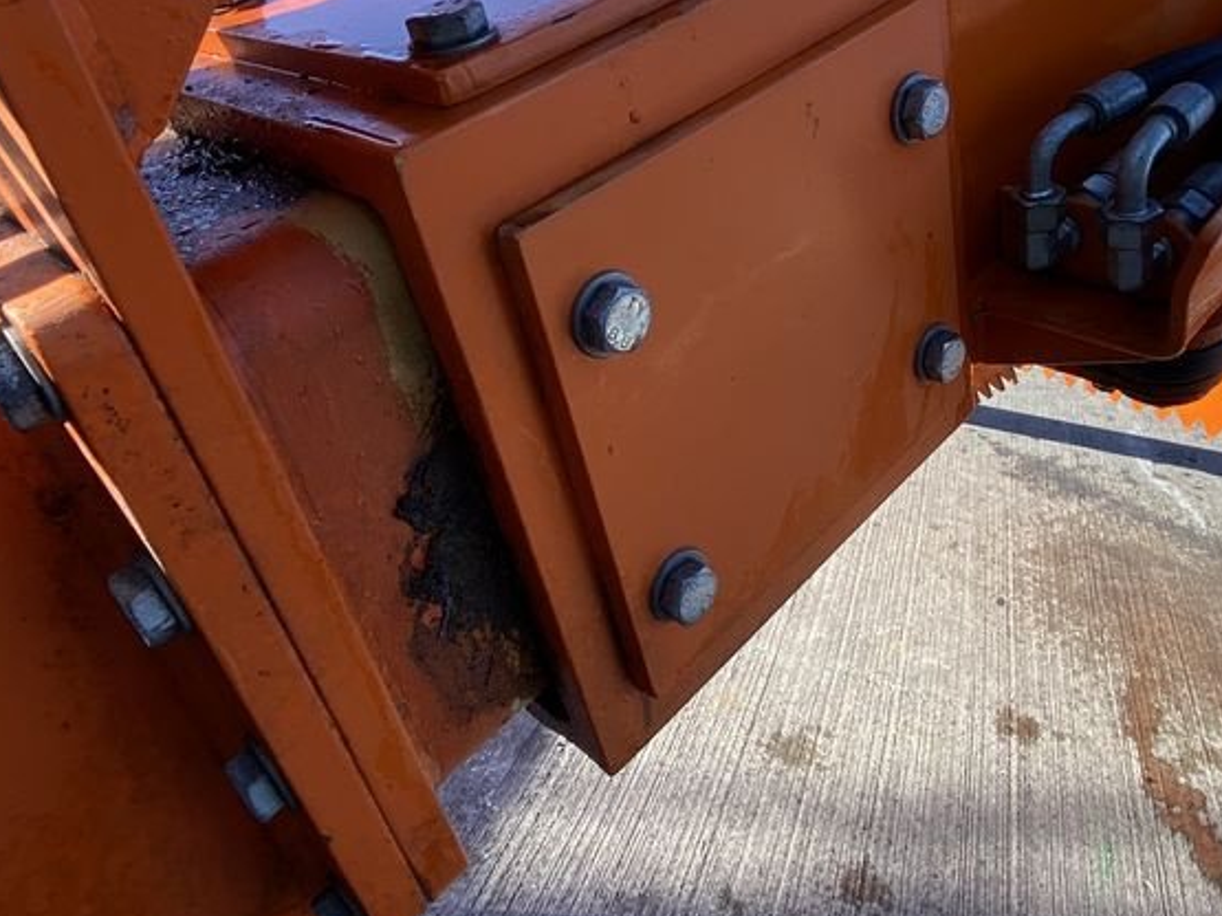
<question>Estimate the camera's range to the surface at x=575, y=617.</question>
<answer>roughly 28.9 inches</answer>
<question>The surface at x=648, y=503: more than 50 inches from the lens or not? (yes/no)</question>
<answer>no</answer>
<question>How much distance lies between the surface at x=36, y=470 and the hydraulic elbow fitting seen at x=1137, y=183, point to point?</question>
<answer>roughly 23.7 inches</answer>
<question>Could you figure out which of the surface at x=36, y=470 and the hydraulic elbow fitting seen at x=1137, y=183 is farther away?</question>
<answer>the hydraulic elbow fitting seen at x=1137, y=183</answer>
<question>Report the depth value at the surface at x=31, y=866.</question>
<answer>roughly 25.6 inches</answer>
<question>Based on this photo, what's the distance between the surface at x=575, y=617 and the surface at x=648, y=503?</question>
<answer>roughly 2.6 inches</answer>
